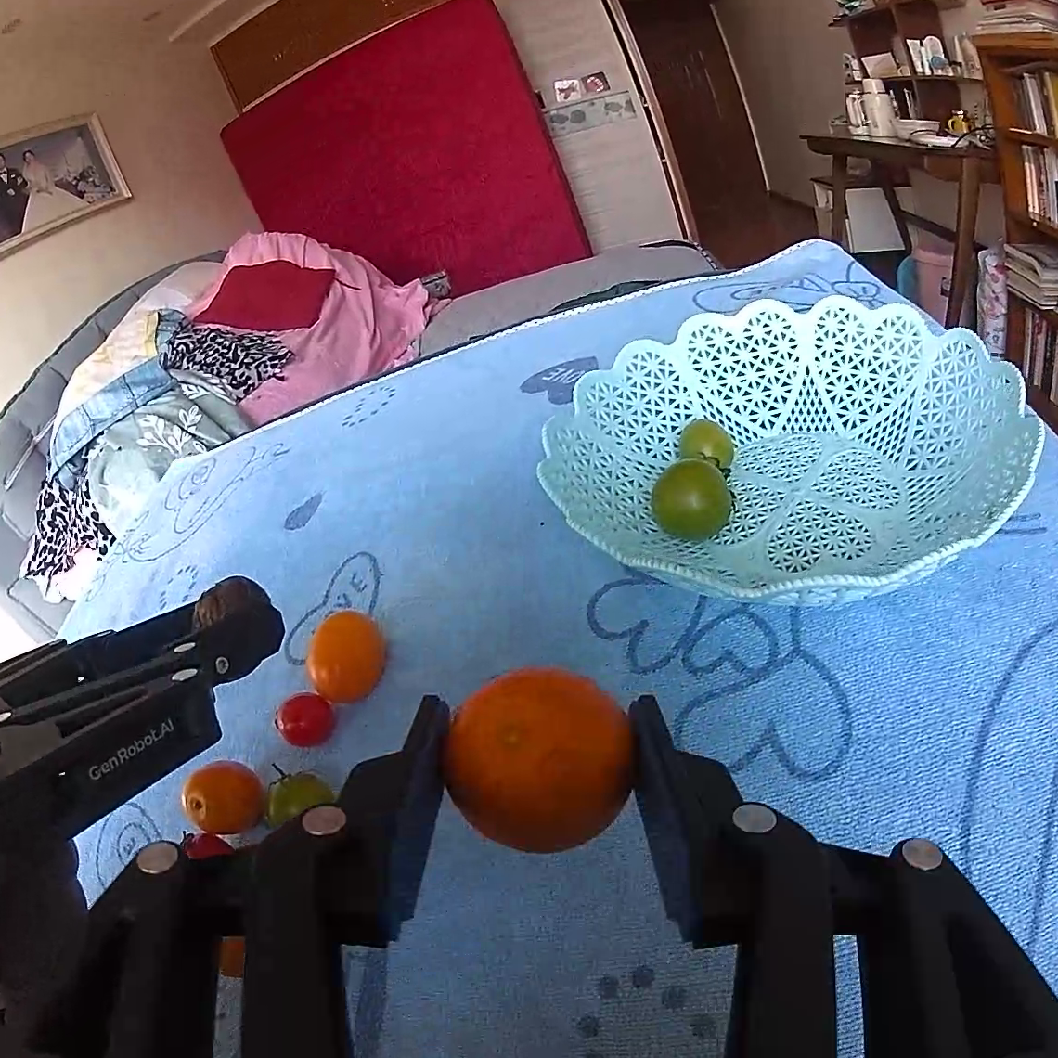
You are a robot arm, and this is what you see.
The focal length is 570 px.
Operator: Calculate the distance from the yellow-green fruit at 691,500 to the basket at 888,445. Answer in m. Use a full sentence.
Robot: The segment joining the yellow-green fruit at 691,500 and the basket at 888,445 has a length of 0.116 metres.
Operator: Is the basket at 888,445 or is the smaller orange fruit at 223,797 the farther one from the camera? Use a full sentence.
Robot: Seen from the camera, of the basket at 888,445 and the smaller orange fruit at 223,797 the further one is the basket.
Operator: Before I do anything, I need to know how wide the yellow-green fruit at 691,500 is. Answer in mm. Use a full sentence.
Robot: The estimated width of the yellow-green fruit at 691,500 is 34 millimetres.
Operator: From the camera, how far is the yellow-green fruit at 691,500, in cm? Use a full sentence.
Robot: From where the picture was taken, the yellow-green fruit at 691,500 is about 22.9 centimetres away.
